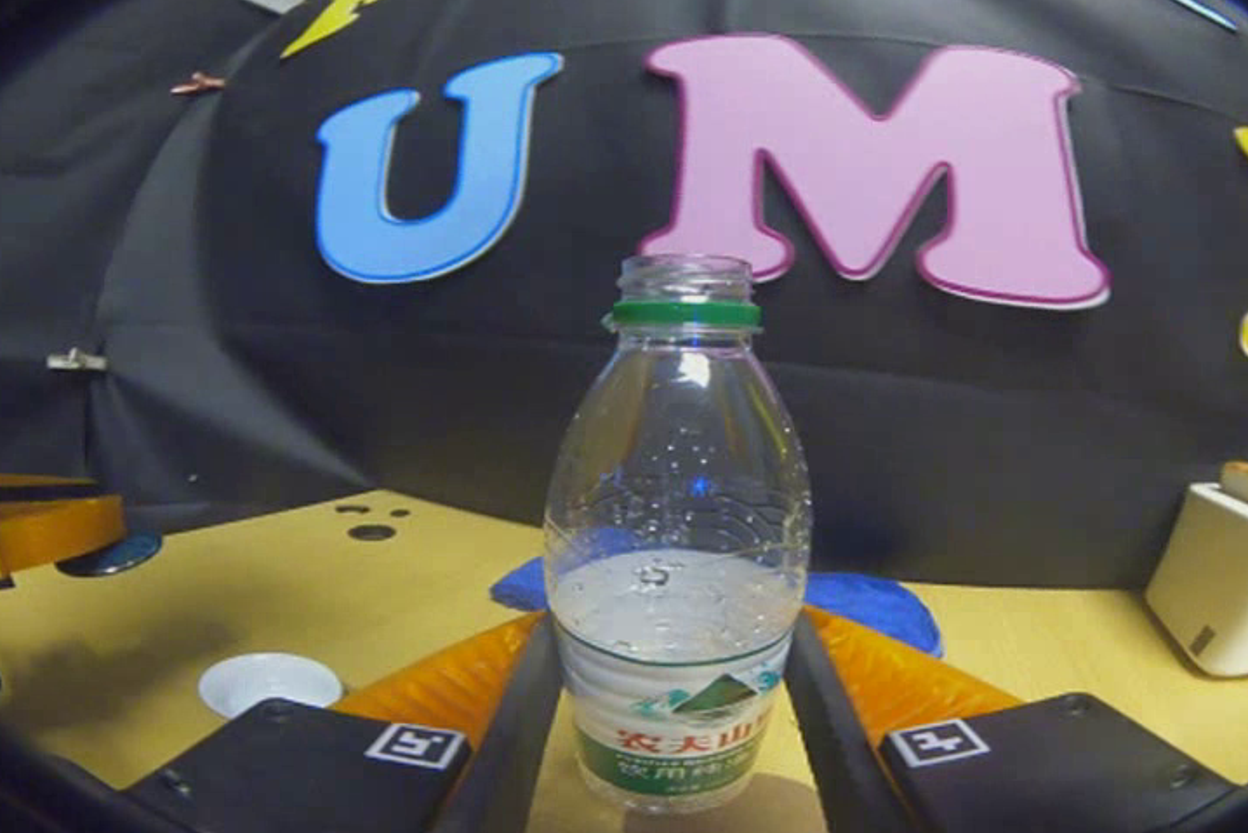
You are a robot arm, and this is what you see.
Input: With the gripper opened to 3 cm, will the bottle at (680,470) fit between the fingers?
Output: no
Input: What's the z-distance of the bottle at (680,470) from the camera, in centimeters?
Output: 10.7 cm
